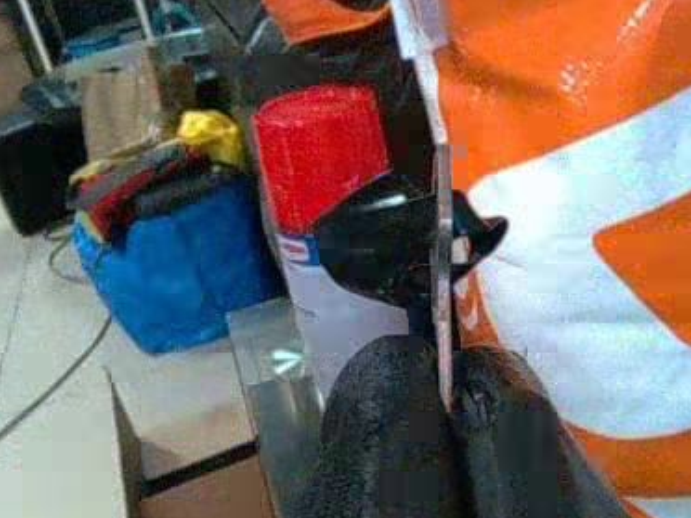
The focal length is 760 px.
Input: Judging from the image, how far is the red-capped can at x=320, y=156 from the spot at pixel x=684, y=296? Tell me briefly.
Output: Around 15.9 cm, point to point.
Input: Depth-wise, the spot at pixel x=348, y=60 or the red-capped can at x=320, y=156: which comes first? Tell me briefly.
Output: Looks like the red-capped can at x=320, y=156.
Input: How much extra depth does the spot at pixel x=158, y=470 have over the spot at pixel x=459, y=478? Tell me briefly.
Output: About 81.2 cm.
